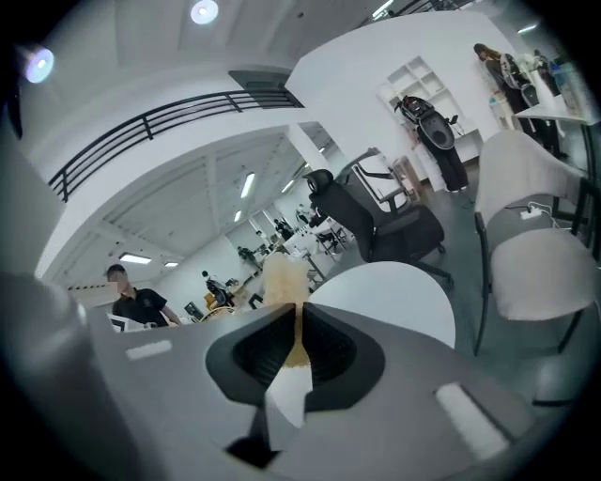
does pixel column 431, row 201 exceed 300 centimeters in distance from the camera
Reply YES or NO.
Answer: NO.
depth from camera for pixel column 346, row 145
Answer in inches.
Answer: 87.9 inches, roughly.
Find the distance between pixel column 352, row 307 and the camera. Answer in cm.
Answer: 38.2 centimeters or so.
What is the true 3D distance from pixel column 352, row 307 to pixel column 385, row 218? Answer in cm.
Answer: About 153.3 centimeters.
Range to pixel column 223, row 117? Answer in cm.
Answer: Pixel column 223, row 117 sits about 130.1 centimeters away.
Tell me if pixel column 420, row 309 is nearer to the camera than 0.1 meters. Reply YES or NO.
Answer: NO.
